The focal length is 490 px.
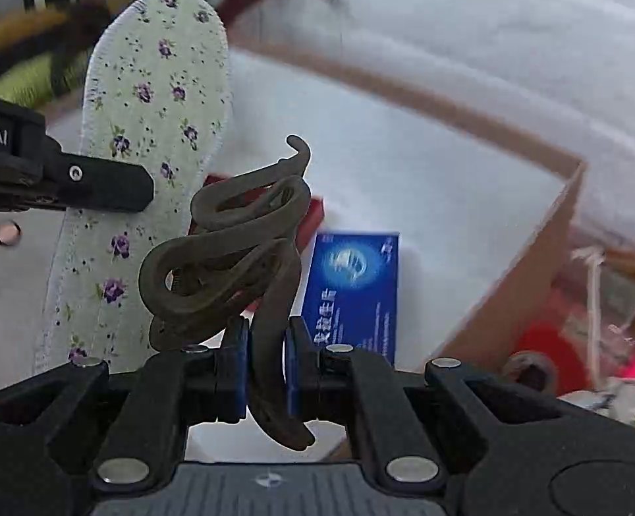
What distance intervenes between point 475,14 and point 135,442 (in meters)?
0.308

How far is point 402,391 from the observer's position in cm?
8.2

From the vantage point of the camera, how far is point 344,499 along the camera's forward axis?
0.056 meters

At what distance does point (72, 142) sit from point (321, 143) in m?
0.183

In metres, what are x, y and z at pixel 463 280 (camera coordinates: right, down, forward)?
(0.095, 0.016, 0.311)

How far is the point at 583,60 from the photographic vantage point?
244mm

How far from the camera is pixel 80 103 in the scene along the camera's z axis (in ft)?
1.013

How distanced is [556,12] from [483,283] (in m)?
0.173

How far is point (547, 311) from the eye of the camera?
0.283 metres

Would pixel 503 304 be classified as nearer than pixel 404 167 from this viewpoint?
Yes

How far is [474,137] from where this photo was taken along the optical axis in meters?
0.247

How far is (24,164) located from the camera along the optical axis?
0.103m

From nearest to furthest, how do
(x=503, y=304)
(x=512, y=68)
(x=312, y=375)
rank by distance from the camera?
(x=312, y=375), (x=503, y=304), (x=512, y=68)

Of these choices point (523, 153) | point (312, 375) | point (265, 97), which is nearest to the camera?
point (312, 375)

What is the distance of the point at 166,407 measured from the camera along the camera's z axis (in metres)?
0.073

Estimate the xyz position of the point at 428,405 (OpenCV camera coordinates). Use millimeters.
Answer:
(20, 27, 85)

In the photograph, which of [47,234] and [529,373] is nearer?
[529,373]

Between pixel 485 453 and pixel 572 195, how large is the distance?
0.582 ft

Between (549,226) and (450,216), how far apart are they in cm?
11.1

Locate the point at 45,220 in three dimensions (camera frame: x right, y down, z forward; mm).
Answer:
(-208, -26, 335)

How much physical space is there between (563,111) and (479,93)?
63mm

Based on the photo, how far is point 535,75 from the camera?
274mm
